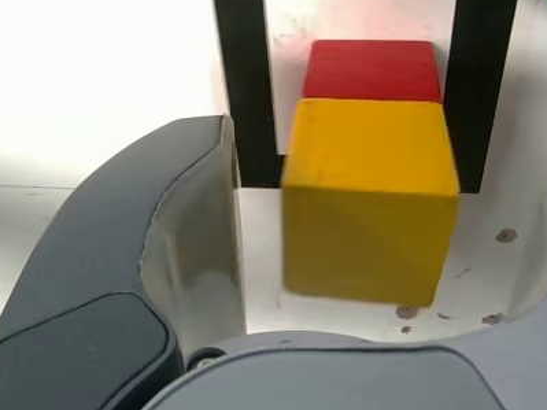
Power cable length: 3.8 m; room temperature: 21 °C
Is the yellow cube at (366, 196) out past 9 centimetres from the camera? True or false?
True

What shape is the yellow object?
A cube

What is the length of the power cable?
3.8 m

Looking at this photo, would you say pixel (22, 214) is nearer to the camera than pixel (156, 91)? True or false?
False

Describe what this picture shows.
A yellow cube and a red block sit near black strips on a white surface, with grey gripper parts in the foreground.

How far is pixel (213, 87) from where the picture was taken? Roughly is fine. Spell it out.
Twenty centimetres

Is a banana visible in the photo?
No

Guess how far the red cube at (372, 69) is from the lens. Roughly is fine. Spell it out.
Seventeen centimetres

